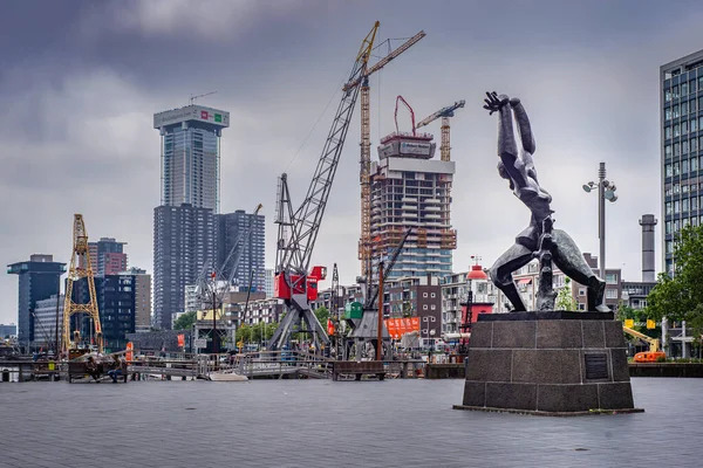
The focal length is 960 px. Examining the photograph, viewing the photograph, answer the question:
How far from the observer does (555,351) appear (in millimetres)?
23141

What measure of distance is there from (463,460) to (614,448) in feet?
10.0

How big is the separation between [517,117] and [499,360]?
6.83 metres

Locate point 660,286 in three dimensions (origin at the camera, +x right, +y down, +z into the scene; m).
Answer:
(23.14, 3.91, 72.12)

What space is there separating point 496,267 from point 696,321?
45218 mm

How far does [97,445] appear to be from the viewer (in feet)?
54.2

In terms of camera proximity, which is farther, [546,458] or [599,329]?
[599,329]

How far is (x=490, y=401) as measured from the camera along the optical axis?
24312 mm

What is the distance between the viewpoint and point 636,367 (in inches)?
2092

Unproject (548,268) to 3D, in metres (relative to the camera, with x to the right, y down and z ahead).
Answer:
(5.29, 0.93, 25.80)

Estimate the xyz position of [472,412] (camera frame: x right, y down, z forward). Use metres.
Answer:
(3.04, 4.48, 24.12)

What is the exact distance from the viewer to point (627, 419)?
862 inches

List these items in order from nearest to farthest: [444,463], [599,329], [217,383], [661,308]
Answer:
[444,463], [599,329], [217,383], [661,308]

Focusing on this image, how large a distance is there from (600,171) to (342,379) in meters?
18.4

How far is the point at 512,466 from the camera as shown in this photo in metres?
13.7

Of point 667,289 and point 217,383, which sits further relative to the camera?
point 667,289

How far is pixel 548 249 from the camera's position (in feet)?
85.6

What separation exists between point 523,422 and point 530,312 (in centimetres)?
372

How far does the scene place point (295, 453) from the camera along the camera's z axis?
15.4 m

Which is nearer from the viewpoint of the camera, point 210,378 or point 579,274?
point 579,274

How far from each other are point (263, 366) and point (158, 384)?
99.3 feet

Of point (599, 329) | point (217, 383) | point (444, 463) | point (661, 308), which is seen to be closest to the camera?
point (444, 463)

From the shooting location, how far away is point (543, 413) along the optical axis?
75.0 ft
